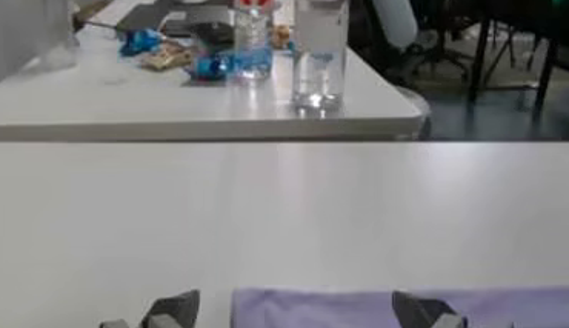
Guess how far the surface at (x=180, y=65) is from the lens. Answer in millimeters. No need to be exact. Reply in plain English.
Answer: Around 851 millimeters.
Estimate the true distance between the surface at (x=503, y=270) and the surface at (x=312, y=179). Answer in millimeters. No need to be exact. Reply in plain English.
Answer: My estimate is 183 millimeters.
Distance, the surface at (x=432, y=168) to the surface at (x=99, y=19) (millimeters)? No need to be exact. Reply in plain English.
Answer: roughly 1054 millimeters
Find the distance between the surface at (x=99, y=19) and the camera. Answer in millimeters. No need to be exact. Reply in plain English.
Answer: Around 1270 millimeters.
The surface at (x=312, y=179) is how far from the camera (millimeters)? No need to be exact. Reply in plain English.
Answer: It's roughly 471 millimeters from the lens.
